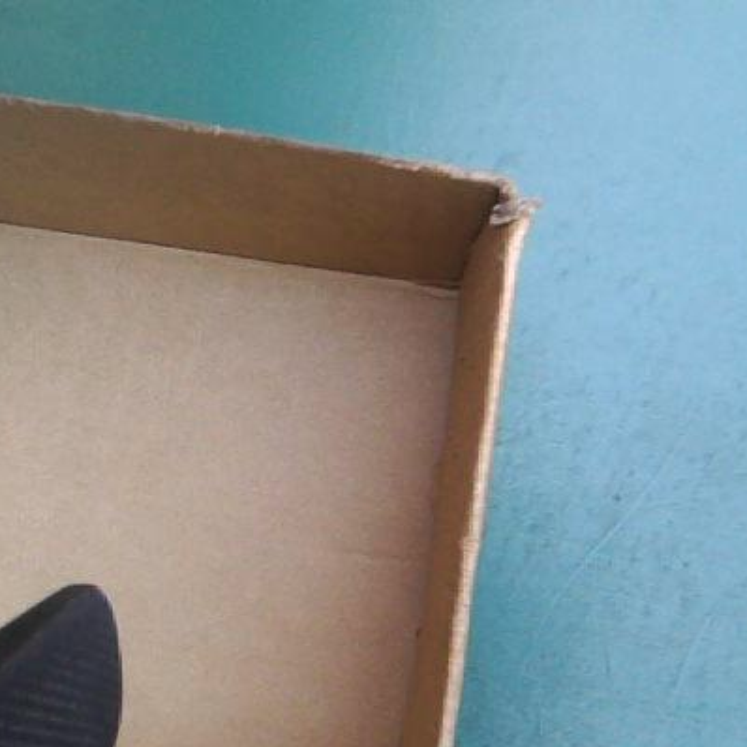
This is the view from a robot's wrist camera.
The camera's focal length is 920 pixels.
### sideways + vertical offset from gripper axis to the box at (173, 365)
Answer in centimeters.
Left 8.8 cm, down 2.3 cm.

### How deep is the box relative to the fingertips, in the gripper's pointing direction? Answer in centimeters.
19.1 cm.

